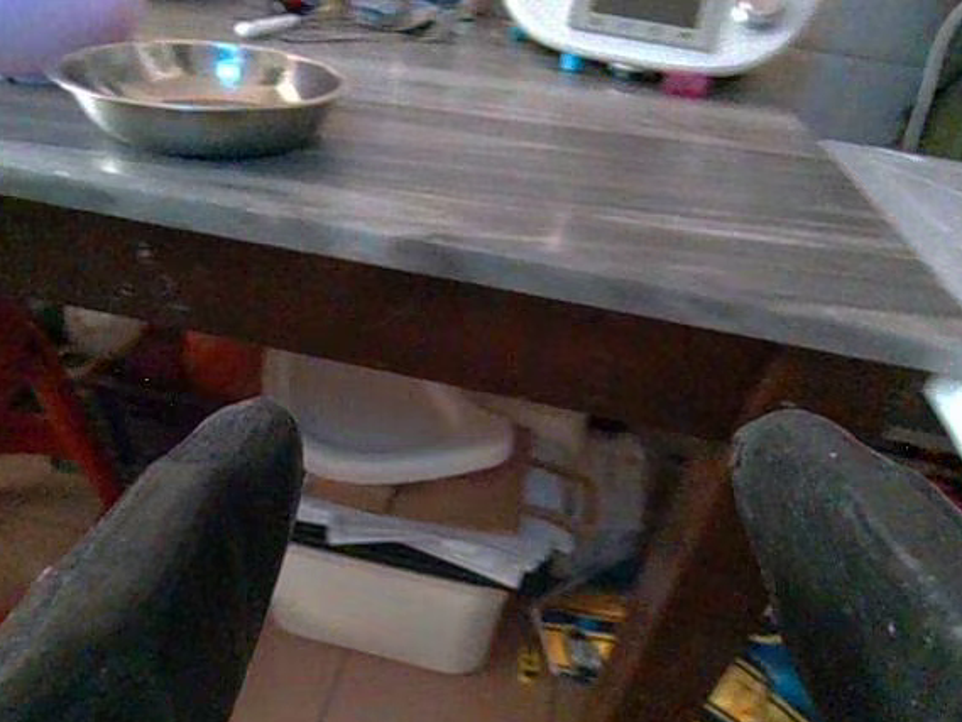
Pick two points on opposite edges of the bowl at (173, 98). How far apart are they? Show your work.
Physical size ≈ 12.1 cm
Endpoints: (76, 98), (335, 98)
Apparent size = 335 - 76 = 259 px
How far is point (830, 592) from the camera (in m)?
0.075
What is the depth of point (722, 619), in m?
0.414
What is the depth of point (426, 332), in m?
0.328
